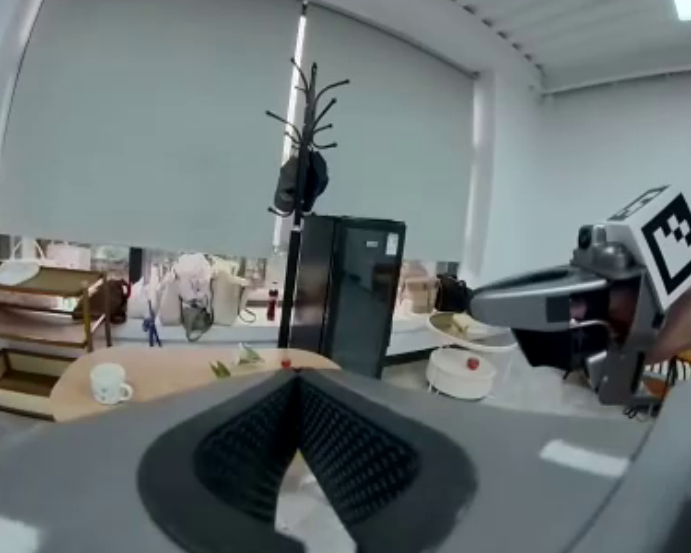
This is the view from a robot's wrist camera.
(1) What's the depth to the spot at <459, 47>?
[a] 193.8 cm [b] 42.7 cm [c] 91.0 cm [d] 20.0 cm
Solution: [a]
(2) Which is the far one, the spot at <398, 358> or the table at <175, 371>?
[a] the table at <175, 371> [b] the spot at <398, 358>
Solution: [b]
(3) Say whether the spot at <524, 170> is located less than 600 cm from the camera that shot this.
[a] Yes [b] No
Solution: [a]
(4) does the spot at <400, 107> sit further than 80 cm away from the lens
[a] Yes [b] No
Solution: [a]
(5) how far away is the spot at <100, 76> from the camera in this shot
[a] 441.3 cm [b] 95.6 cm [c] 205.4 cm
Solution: [b]
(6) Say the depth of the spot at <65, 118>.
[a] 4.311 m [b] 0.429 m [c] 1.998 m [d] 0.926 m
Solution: [d]
